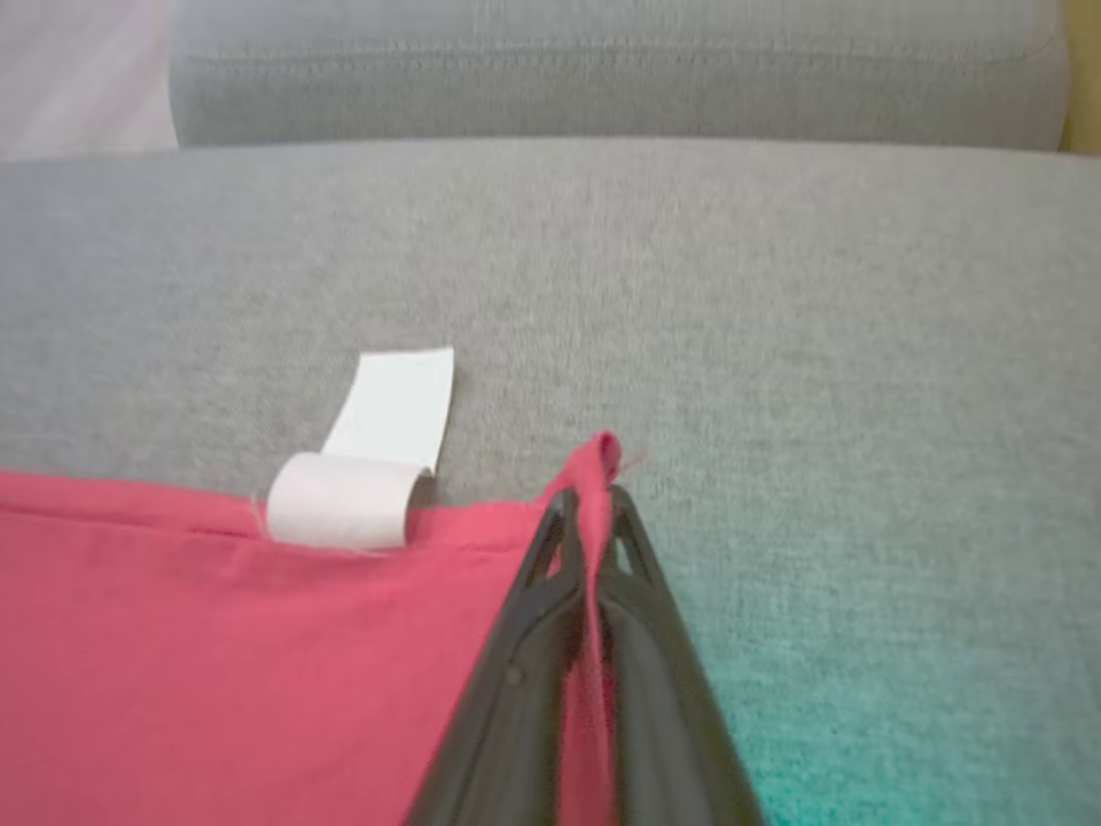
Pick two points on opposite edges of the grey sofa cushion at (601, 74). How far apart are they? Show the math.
Real size ≈ 51.1 cm
Edges: (171, 74), (1068, 74)
Size in the image = 1068 - 171 = 897 px
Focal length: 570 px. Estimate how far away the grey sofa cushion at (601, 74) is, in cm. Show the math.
Distance from the camera = focal length · real size / size in the image = 570 · 51.1 / 897 = 32.5 cm
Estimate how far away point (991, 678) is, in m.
0.10
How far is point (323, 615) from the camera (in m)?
0.11
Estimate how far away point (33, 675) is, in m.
0.10
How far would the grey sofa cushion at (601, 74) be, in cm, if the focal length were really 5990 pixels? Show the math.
Distance from the camera = focal length · real size / size in the image = 5990 · 51.1 / 897 = 341.2 cm
